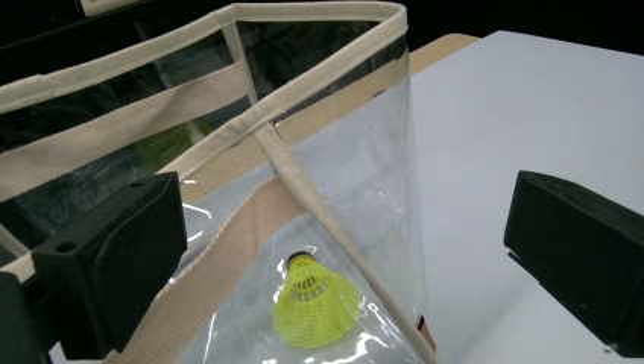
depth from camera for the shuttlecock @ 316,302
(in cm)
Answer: 26.6 centimeters
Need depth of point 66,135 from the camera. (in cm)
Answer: 21.9 centimeters
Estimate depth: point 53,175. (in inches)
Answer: 8.4 inches
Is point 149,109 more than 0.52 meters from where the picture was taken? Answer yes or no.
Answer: No
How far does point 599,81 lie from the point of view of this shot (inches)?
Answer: 16.6 inches
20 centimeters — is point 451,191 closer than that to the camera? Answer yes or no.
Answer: No
